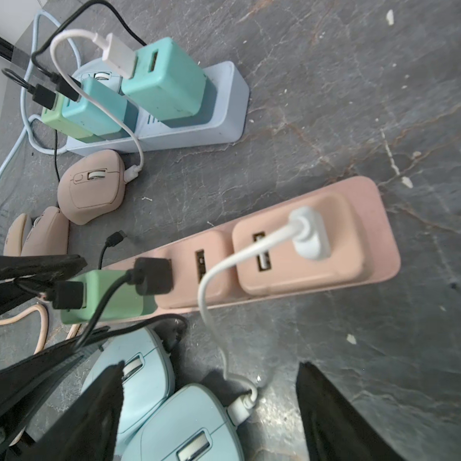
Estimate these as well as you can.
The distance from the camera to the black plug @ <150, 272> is 0.100 m.
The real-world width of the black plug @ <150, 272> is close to 0.017 m.
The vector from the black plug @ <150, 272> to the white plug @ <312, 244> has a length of 0.061 m.
